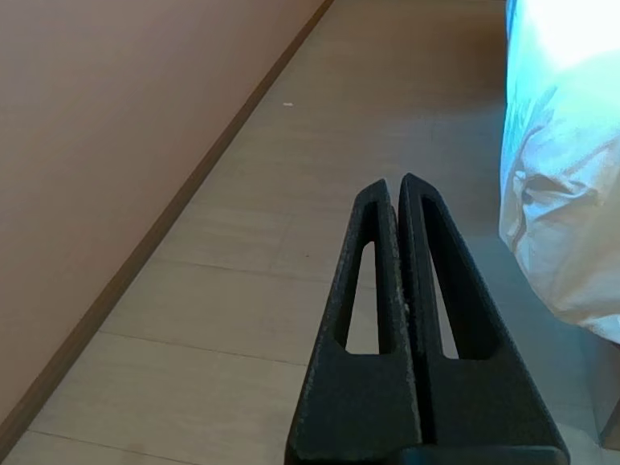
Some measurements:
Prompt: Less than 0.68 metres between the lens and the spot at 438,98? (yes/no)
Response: no

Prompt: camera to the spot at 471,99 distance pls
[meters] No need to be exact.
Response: 1.7 metres

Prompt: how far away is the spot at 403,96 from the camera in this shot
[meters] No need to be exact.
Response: 1.7 metres

